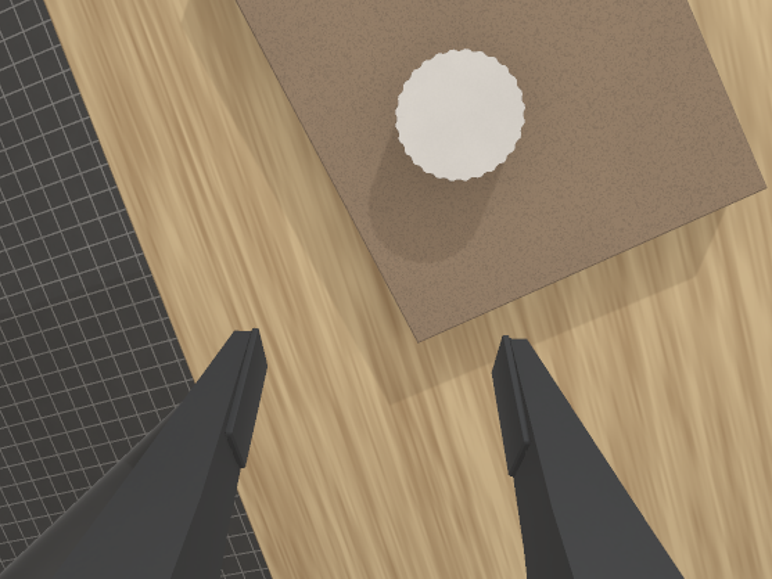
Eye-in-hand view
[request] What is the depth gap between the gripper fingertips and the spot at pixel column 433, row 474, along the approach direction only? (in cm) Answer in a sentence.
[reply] The remaining forward travel before the fingers are even with the spot at pixel column 433, row 474 is 3.2 cm.
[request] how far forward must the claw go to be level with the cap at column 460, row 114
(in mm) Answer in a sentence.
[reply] In the gripper's forward direction, the gap from the tips to the cap at column 460, row 114 measures 91 mm.
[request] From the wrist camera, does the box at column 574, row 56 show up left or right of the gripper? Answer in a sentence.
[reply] The box at column 574, row 56 lies to the gripper's right.
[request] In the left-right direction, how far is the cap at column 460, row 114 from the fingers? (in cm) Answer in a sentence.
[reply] The off-center distance of the cap at column 460, row 114 from the gripper centerline is 2.9 cm right.
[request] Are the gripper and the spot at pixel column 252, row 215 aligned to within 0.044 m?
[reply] No.
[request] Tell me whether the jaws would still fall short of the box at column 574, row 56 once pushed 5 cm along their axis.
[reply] Yes.
